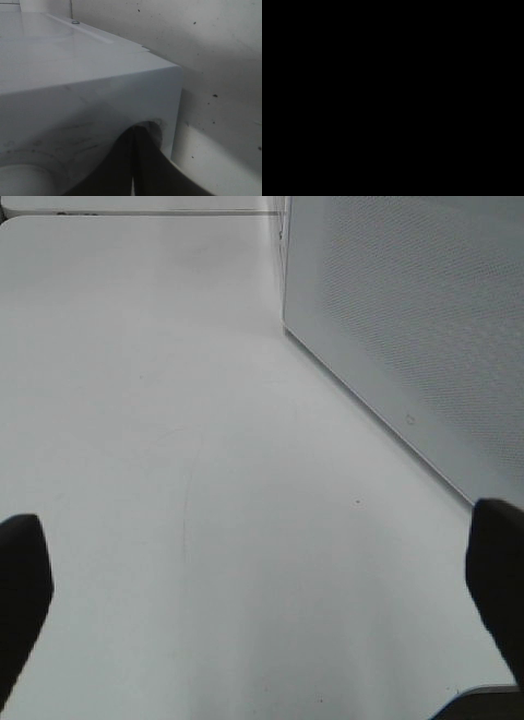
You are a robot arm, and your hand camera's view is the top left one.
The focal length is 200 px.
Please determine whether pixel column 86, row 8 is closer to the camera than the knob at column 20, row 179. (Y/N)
N.
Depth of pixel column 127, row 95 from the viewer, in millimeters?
96 millimeters.
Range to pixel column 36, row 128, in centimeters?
7.7 centimeters.
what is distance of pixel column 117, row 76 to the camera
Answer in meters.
0.090 meters.
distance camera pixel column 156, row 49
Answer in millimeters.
156 millimeters.
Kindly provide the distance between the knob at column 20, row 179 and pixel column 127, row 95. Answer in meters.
0.053 meters.
